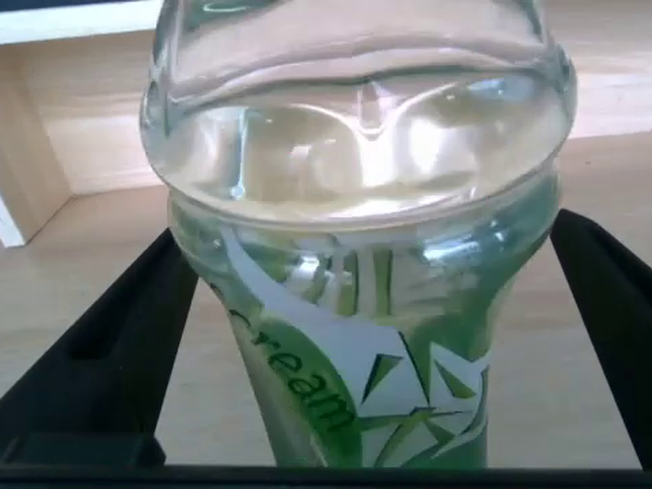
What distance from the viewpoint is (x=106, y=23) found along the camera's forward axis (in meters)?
0.32

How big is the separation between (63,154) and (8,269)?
0.15 m

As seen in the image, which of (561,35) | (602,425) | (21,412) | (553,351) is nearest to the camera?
(21,412)

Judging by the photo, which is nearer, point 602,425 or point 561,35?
point 602,425

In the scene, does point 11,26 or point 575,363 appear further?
point 11,26

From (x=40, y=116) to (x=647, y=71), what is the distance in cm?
60.9

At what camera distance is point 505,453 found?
0.605 feet

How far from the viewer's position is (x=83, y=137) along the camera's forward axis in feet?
1.46

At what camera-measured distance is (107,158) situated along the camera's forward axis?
0.45m

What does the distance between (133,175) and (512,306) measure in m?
0.38

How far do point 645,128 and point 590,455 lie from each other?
44.2cm

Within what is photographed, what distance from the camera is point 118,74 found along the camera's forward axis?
41.5 centimetres

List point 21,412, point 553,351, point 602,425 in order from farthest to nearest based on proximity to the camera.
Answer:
1. point 553,351
2. point 602,425
3. point 21,412

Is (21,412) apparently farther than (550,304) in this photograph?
No

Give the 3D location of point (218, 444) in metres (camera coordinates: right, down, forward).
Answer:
(-0.047, 0.088, 0.197)

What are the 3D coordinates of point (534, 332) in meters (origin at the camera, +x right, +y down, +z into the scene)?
(0.117, 0.049, 0.244)

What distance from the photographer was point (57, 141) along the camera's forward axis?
44.8cm

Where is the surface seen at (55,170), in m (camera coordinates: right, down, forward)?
(-0.267, -0.073, 0.452)

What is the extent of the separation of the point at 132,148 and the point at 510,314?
380mm

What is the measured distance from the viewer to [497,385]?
215 mm

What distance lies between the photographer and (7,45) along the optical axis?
0.40 m

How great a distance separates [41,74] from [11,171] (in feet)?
0.32

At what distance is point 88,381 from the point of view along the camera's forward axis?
72 mm
